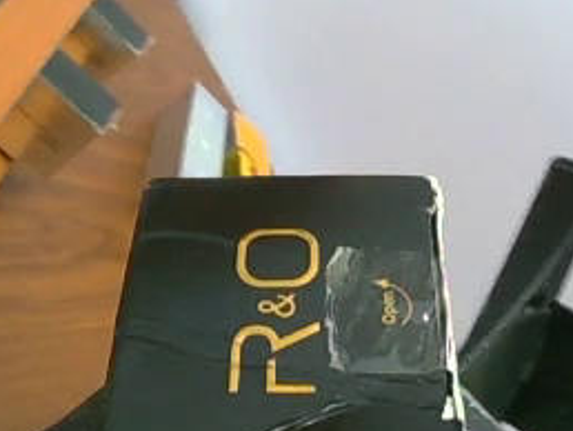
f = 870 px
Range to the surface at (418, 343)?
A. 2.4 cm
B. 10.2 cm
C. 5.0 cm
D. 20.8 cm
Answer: B. 10.2 cm
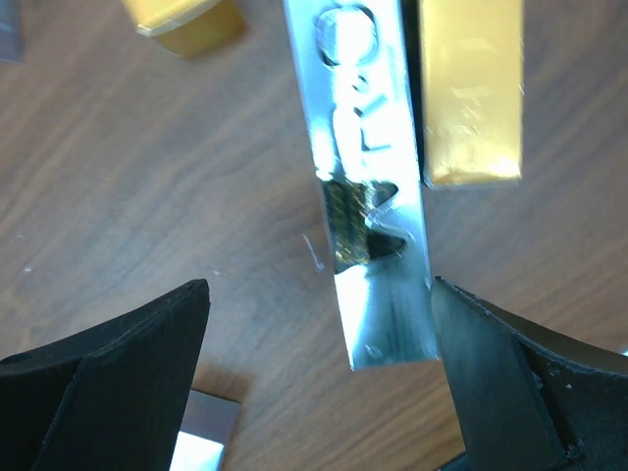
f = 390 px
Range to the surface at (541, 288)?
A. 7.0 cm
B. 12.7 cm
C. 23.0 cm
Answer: C. 23.0 cm
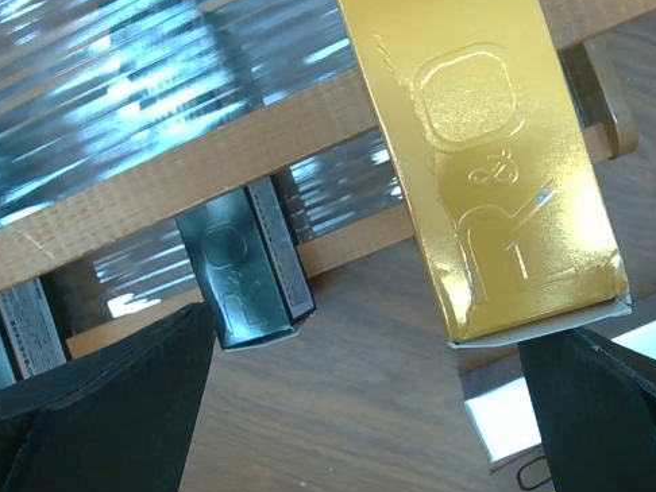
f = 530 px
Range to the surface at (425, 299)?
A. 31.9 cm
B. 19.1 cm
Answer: A. 31.9 cm
